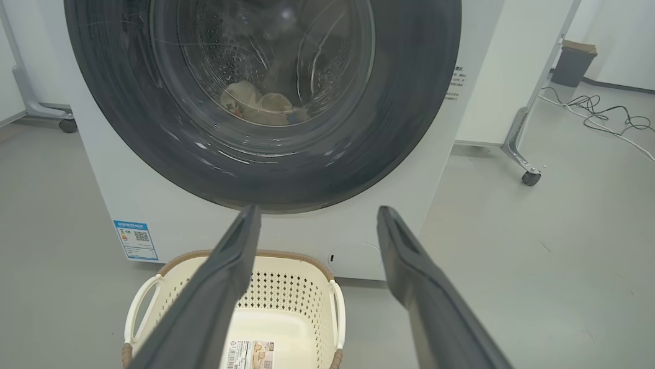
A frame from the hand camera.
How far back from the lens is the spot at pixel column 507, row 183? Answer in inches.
~44.9 inches.
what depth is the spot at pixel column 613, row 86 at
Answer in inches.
~115.1 inches.
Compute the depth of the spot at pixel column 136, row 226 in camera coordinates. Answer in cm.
~57.5 centimetres.
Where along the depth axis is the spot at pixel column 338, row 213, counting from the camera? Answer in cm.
~55.6 centimetres.
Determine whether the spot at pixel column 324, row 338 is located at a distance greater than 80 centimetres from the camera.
No.
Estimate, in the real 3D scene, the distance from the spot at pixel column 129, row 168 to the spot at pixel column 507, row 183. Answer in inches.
~46.9 inches.
